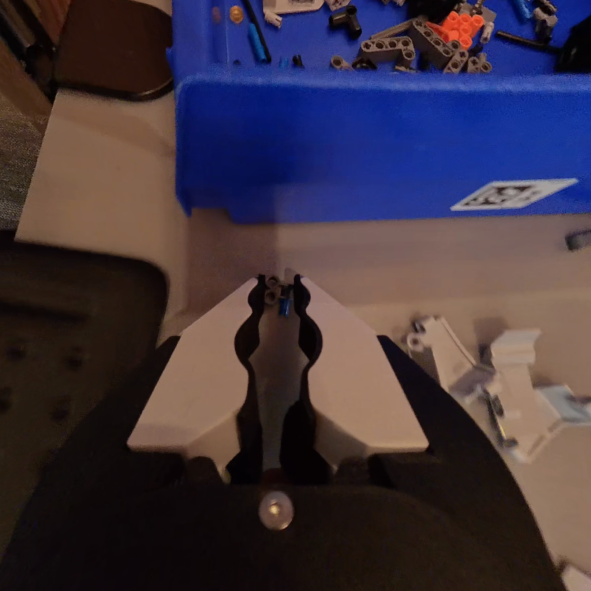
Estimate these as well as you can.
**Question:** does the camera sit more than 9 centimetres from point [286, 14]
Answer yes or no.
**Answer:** yes

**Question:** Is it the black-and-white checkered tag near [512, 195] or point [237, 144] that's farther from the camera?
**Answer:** the black-and-white checkered tag near [512, 195]

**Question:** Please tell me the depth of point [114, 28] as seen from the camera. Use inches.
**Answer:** about 6.5 inches

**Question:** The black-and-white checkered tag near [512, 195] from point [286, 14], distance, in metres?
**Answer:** about 0.169 metres

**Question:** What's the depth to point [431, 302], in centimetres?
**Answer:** about 17.0 centimetres

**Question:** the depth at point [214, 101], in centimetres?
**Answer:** about 6.6 centimetres

